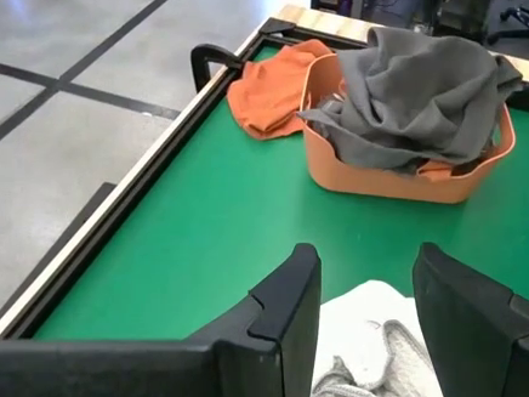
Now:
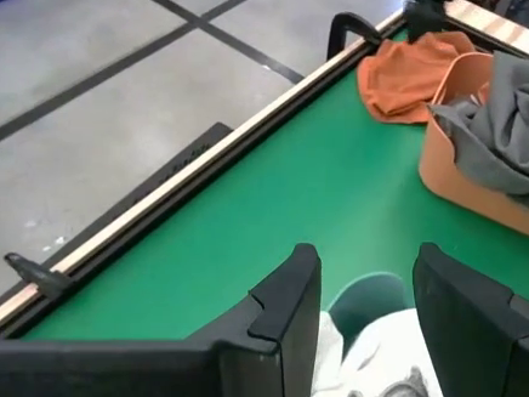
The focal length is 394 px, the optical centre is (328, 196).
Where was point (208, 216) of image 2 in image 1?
[111, 278]
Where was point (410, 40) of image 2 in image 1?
[271, 57]
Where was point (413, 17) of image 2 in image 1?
[268, 36]
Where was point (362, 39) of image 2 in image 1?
[224, 66]
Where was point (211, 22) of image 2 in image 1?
[73, 81]
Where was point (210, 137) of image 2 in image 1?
[99, 197]
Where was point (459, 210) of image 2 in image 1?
[356, 198]
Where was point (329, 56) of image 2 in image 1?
[198, 89]
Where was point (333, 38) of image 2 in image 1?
[196, 71]
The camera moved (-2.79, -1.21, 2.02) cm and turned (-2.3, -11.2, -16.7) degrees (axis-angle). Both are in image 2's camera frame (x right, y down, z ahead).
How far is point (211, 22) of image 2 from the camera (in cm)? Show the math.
In image 1: (73, 81)
Lens distortion: small
Without the rotation = (73, 81) rotated by (2.3, 11.2, 16.7) degrees = (208, 22)
Parallax in x = 208 - 211 = -3 px, too small to triangulate
Depth by eye ≈ 216.9 cm
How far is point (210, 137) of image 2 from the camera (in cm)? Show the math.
In image 1: (99, 197)
Lens distortion: small
Without the rotation = (99, 197) rotated by (2.3, 11.2, 16.7) degrees = (202, 132)
Parallax in x = 202 - 210 = -8 px, too small to triangulate
Depth by eye ≈ 92.2 cm
